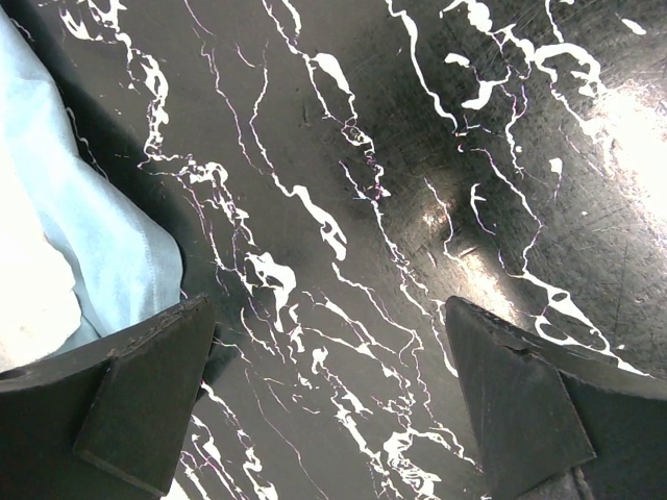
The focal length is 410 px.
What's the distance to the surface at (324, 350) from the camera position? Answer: Close to 10.7 inches.
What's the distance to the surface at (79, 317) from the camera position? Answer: Close to 14.2 inches.
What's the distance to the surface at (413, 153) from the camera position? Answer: Close to 8.4 inches.
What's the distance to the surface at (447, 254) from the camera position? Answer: Close to 8.7 inches.
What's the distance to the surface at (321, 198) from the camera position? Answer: Close to 9.5 inches.
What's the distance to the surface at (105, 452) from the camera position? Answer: Close to 3.1 inches.
